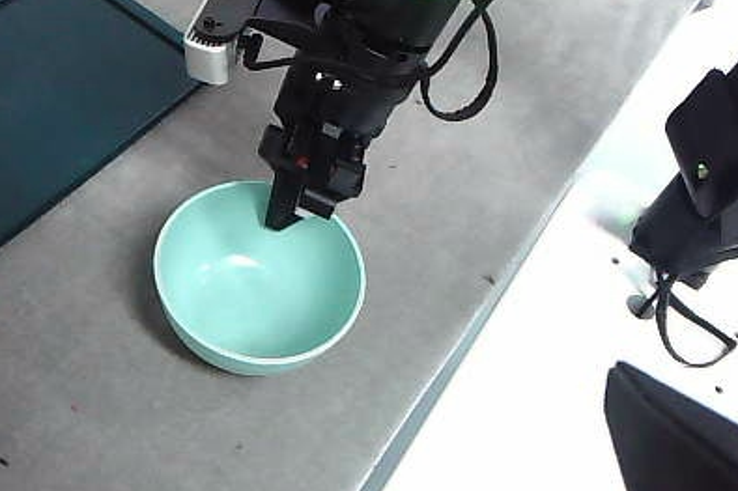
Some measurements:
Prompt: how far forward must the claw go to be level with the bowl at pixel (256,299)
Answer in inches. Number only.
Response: 14.1

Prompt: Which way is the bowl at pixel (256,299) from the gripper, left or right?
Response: left

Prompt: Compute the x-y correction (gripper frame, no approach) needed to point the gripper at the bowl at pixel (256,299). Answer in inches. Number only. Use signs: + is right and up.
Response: [-1.0, -7.0]

